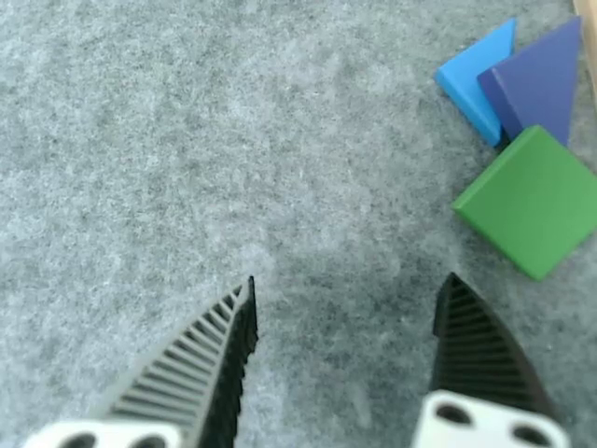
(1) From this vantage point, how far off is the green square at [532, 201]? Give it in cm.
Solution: 12.8 centimeters
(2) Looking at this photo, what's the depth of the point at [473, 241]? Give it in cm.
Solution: 14.2 centimeters
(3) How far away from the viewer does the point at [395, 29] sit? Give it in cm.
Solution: 16.6 centimeters
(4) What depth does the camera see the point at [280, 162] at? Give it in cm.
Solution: 16.0 centimeters
